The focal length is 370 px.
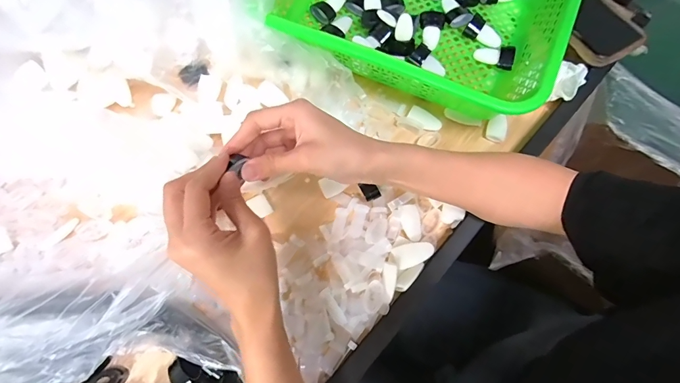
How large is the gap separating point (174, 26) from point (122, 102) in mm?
111

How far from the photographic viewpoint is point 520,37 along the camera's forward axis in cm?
49.9

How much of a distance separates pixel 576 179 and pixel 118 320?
447mm

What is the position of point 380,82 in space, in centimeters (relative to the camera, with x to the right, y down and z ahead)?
(5.2, -14.0, 47.8)

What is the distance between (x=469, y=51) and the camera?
0.497 metres

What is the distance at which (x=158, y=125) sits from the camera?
1.468 ft

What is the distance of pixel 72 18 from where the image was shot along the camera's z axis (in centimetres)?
39.5

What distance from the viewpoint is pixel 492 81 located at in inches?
18.93

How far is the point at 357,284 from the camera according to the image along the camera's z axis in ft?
1.269

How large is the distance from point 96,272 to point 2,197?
158 millimetres

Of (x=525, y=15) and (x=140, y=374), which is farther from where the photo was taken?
(x=525, y=15)

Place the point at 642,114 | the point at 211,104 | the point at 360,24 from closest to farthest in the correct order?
the point at 211,104 → the point at 360,24 → the point at 642,114

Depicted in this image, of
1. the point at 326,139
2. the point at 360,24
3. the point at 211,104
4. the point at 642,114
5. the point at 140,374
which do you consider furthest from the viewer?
the point at 642,114

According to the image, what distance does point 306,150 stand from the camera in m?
0.308

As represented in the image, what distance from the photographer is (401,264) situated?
395 millimetres

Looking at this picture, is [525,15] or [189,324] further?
[525,15]

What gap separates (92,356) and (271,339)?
0.165m

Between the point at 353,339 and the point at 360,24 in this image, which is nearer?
the point at 353,339

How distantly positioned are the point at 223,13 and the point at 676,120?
2.206 feet

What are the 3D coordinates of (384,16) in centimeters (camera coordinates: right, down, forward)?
(5.5, -21.7, 46.2)

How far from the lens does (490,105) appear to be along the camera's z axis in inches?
15.17

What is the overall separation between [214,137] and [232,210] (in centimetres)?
16.9

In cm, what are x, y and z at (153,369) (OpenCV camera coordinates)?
(-18.4, 17.6, 36.8)
